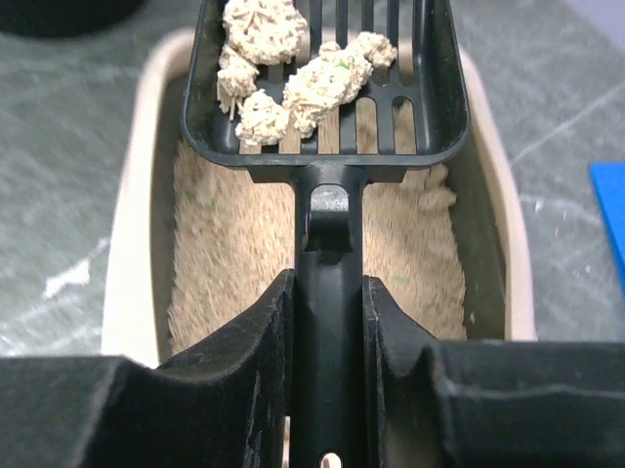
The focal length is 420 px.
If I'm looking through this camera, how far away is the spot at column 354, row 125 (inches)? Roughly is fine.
7 in.

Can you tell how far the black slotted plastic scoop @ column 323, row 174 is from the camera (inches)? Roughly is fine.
Roughly 6 in.

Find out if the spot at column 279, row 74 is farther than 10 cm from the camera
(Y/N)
Y

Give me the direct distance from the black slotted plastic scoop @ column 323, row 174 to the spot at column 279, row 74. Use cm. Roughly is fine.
Close to 6 cm.

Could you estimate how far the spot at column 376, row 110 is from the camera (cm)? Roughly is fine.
17 cm.

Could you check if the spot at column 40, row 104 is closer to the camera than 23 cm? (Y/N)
N

